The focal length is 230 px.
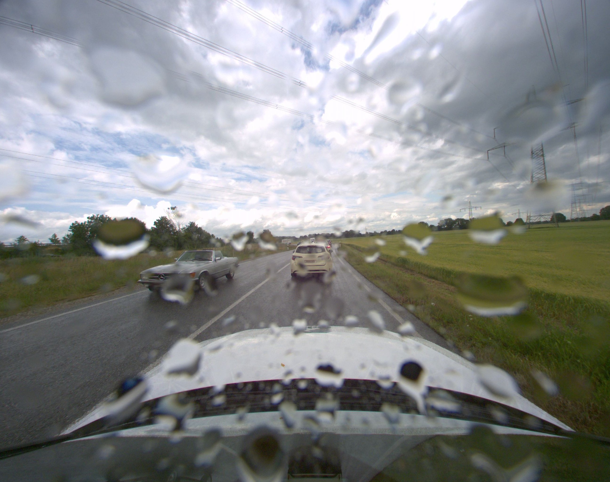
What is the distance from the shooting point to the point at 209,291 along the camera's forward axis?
7441mm

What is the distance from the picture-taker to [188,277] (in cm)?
728

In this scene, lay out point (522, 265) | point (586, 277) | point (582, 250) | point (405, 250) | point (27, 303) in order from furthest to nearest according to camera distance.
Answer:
point (405, 250) > point (582, 250) > point (522, 265) > point (586, 277) > point (27, 303)

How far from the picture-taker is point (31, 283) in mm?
9396

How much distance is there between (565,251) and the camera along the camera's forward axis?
17.6 meters

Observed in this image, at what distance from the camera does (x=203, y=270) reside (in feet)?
24.5

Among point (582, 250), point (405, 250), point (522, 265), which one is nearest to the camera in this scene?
point (522, 265)

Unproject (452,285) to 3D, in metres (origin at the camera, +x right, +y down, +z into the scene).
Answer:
(6.35, 1.99, 10.13)

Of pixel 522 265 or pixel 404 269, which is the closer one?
pixel 522 265

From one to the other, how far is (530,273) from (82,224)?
85577 mm

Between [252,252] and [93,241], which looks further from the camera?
[93,241]

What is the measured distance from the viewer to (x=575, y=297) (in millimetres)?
5709

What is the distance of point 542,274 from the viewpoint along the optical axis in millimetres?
9306

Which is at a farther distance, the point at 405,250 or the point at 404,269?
the point at 405,250

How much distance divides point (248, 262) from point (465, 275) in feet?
44.7

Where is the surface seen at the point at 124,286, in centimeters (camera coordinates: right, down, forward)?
(-760, 191, 940)

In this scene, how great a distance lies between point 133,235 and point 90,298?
76.5 meters

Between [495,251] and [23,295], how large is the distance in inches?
1190

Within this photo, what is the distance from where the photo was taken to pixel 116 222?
66.4 metres

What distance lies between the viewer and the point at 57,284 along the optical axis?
9.57 meters

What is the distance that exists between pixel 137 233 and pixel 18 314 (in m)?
77.2

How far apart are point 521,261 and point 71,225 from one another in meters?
86.6

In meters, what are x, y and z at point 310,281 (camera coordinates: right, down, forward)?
(0.04, 1.57, 8.65)
